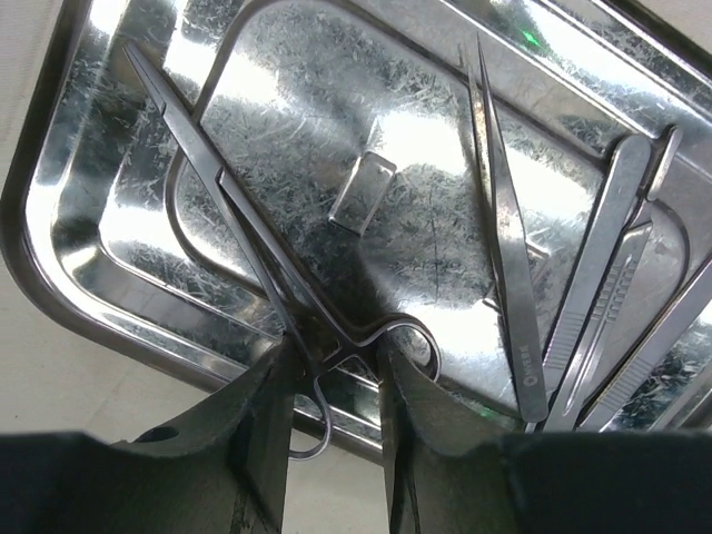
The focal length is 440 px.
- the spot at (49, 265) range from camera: 141 mm
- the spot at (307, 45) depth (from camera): 126 mm
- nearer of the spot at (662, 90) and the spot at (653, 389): the spot at (662, 90)
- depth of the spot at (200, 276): 144 mm
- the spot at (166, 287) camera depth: 145 mm
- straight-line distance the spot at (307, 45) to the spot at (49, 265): 109 mm
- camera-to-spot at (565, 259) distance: 147 mm
